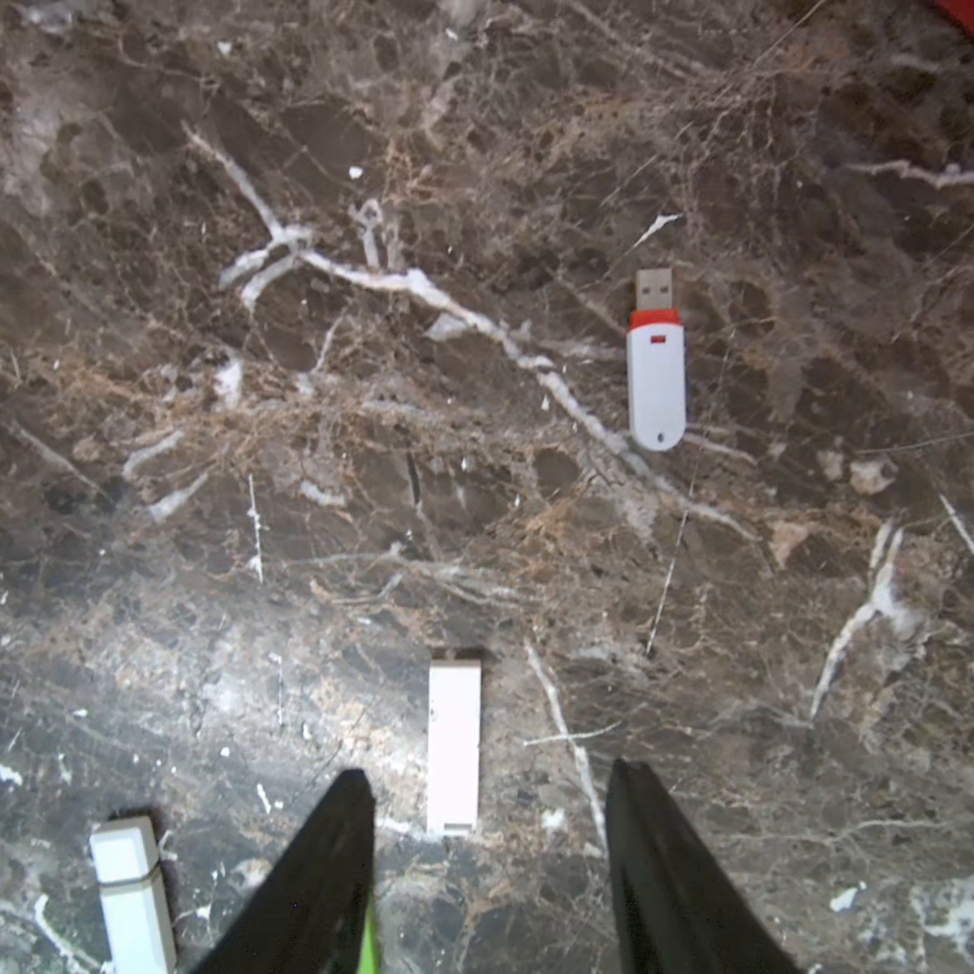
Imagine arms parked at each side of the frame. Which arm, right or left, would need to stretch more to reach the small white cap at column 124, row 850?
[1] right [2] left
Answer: 1
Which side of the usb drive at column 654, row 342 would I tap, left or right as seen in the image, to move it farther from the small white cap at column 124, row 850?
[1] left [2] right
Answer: 1
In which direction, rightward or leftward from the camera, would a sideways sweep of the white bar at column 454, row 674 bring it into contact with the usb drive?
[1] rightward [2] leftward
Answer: 1
